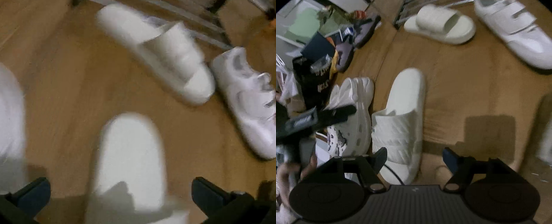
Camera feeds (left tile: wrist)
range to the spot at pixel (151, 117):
13.2 inches
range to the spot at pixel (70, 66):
12.6 inches
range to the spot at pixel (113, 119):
11.3 inches
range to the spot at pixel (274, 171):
16.5 inches
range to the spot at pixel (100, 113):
11.8 inches
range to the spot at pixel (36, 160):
9.1 inches
